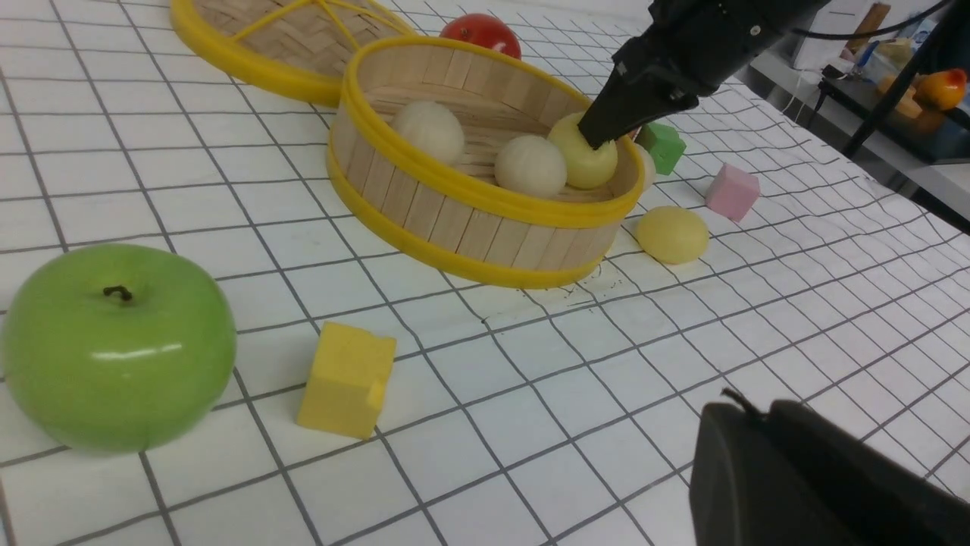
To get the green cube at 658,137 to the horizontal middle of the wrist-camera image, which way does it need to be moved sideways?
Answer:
Left.
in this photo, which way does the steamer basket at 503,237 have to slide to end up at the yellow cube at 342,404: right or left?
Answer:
Left.
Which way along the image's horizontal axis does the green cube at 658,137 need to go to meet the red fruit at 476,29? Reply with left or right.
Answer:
Left.
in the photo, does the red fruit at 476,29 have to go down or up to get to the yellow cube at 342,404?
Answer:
Down.
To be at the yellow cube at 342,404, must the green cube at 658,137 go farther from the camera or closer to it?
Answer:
Closer.
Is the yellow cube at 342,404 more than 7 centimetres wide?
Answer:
No.
